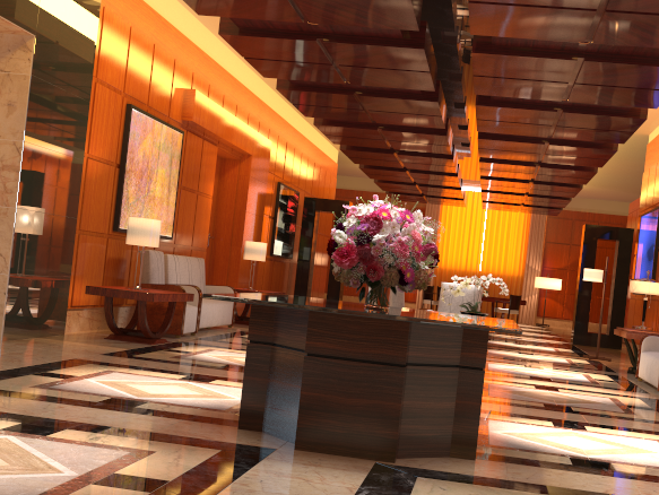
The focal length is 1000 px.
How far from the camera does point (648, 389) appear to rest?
11235 millimetres

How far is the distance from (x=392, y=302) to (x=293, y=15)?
113 inches

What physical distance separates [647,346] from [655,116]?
623 cm

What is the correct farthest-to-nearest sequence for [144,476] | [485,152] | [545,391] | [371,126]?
[485,152], [371,126], [545,391], [144,476]

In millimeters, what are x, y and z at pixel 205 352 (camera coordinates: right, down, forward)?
(-1242, 1046, 10010)

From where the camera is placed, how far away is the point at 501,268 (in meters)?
32.2

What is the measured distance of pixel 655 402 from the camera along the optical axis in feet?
31.8

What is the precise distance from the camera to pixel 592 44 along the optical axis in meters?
9.65

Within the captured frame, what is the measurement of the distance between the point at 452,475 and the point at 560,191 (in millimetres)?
18149

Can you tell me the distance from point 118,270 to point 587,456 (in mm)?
7069

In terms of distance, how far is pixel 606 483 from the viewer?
5.08 meters

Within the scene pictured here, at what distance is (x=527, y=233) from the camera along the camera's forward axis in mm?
32093

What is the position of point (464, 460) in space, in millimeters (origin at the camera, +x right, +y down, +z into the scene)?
(717, 1136, 5306)

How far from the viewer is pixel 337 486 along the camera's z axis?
4.32 metres

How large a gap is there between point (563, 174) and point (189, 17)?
8.71 m

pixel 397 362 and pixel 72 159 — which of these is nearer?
pixel 397 362

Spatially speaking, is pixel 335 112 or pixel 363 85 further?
pixel 335 112

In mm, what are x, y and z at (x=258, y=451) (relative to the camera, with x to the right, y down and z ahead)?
(-352, 1011, 4944)

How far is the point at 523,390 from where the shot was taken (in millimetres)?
9544

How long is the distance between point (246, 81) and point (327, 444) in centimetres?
1232

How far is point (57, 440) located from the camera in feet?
15.4

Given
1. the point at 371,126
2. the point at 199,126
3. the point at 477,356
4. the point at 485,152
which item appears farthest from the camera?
the point at 485,152

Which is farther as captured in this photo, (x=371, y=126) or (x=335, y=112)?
(x=371, y=126)
